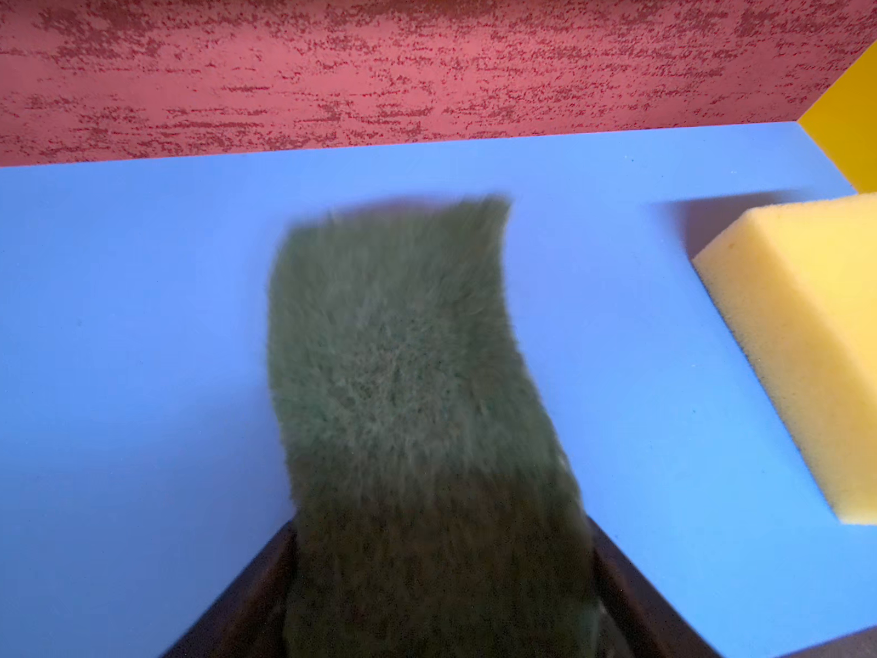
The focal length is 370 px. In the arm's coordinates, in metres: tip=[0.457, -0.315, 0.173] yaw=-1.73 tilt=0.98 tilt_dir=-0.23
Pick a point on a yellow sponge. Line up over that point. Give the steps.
Yellow sponge: at (837, 353)
Where the gripper would land: (433, 537)
Offset right in the picture ~ 0.123 m
Offset up in the picture ~ 0.045 m
Picture right, in the arm's axes = (cos(yaw), sin(yaw)) = (cos(-1.73), sin(-1.73)) = (-0.159, -0.987)
Picture up, in the arm's axes = (-sin(yaw), cos(yaw)) = (0.987, -0.159)
Move = offset right * picture right + offset up * picture up = 0.123 * (-0.159, -0.987) + 0.045 * (0.987, -0.159) = (0.025, -0.129) m
New position = tip + move = (0.457, -0.315) + (0.025, -0.129) = (0.482, -0.444) m
Distance to move = sqrt(0.025**2 + (-0.129)**2) = 0.131 m
Lined up to begin with (within 0.02 m)? 0.131 >= 0.02, so no
